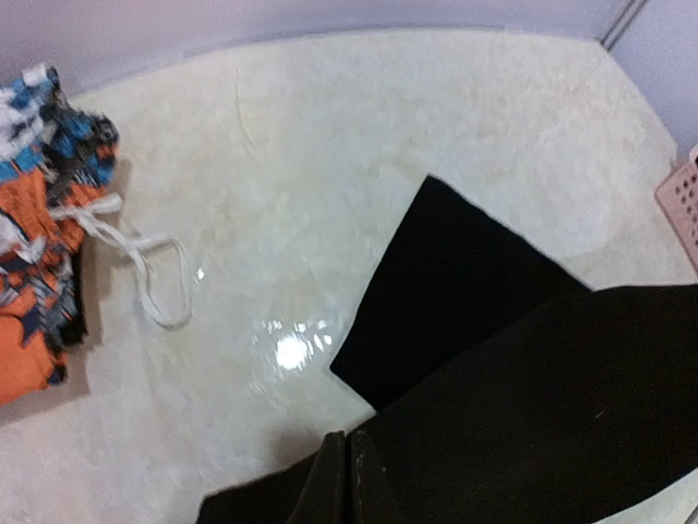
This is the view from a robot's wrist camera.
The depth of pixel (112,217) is 10.7 inches.
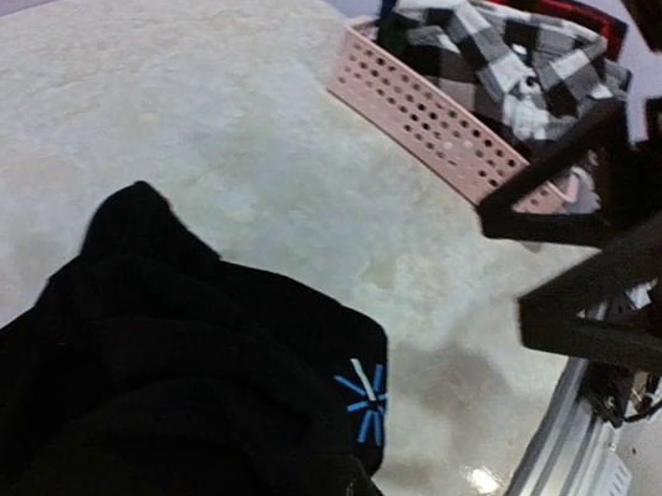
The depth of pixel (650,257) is 3.1 inches.
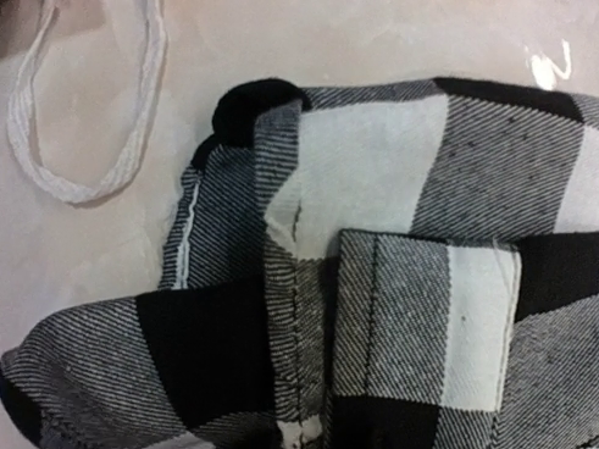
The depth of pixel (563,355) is 3.3 inches.
